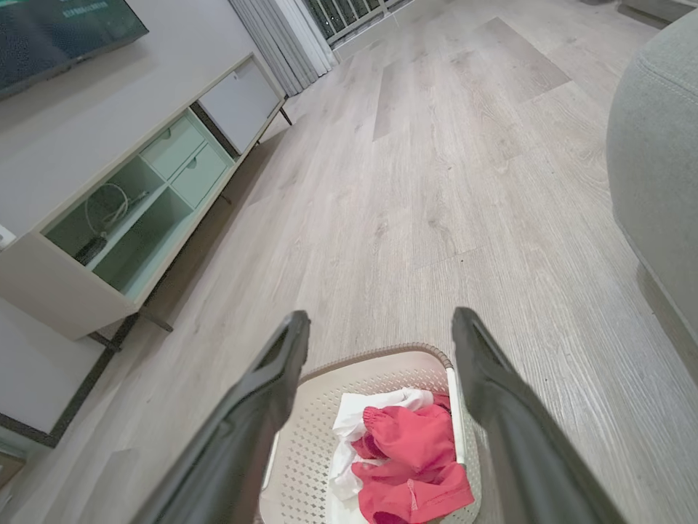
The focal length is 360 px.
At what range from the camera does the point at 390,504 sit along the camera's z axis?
380mm

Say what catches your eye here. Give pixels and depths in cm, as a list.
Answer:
- basket (321, 437): 61.3 cm
- low TV cabinet (123, 211): 150.2 cm

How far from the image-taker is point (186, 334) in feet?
4.280

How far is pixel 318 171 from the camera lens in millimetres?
1749

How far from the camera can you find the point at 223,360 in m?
1.060

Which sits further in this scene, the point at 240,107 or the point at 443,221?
the point at 240,107

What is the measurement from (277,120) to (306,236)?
2.230m

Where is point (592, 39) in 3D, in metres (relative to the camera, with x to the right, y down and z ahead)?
(0.857, -0.786, 1.191)

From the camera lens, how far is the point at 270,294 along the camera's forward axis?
3.857 ft

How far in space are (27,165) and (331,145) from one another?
1238mm

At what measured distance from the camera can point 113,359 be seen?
152.0 centimetres

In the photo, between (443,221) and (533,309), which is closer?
(533,309)

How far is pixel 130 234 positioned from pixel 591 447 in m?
1.869

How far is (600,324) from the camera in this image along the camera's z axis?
53.4 cm

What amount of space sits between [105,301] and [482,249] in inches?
46.27

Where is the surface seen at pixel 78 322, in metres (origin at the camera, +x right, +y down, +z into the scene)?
(-0.952, 0.212, 1.333)

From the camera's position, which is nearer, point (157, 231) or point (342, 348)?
point (342, 348)

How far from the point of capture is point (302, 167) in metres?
1.908
